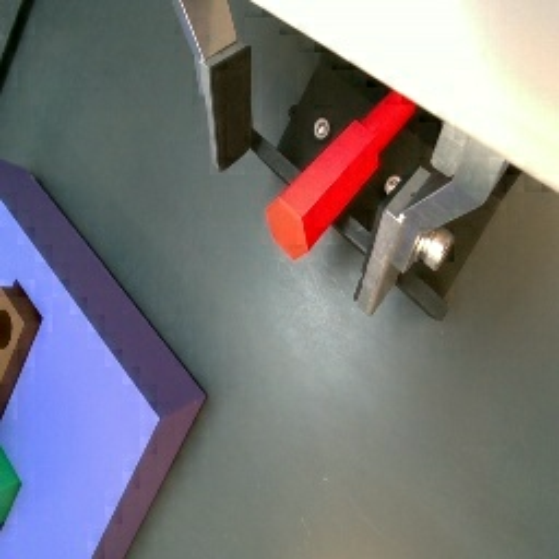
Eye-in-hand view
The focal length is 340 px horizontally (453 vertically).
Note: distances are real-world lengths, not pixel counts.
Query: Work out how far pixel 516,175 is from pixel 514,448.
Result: 0.104 m or so.
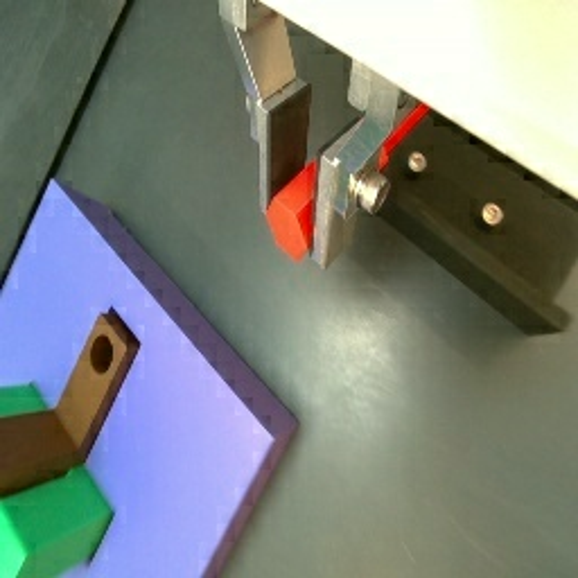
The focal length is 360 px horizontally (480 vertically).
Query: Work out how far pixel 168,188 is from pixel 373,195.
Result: 0.231 m or so.
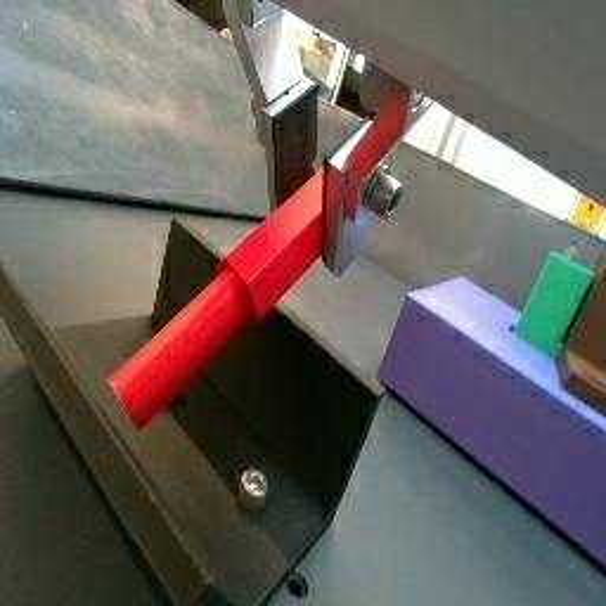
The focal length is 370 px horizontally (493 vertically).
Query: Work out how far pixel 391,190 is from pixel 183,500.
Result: 0.098 m or so.
